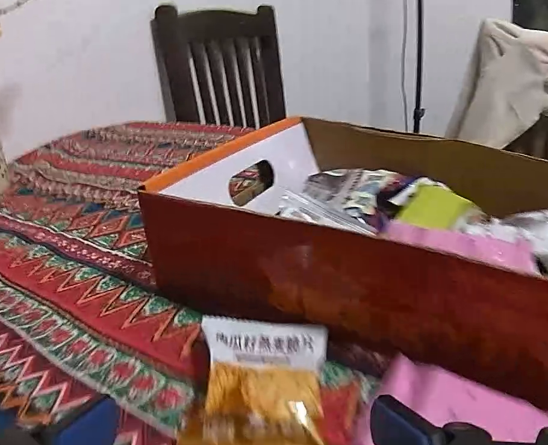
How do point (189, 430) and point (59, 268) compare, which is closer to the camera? point (189, 430)
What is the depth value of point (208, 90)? 94.3 centimeters
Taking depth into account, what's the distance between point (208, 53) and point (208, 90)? 8.3 centimeters
